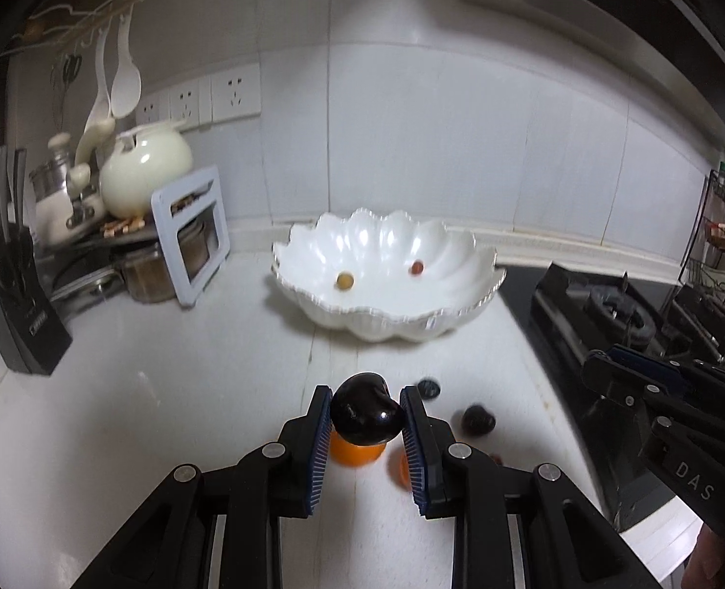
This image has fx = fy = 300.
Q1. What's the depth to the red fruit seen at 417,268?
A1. 42.6 cm.

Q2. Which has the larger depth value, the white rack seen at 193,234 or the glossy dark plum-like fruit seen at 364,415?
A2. The white rack.

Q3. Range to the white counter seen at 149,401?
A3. 23.9 cm.

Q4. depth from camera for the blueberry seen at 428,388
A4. 25.7 cm.

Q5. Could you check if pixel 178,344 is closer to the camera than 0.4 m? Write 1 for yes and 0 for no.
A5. 1

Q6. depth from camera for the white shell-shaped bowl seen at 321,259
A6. 42.6 cm.

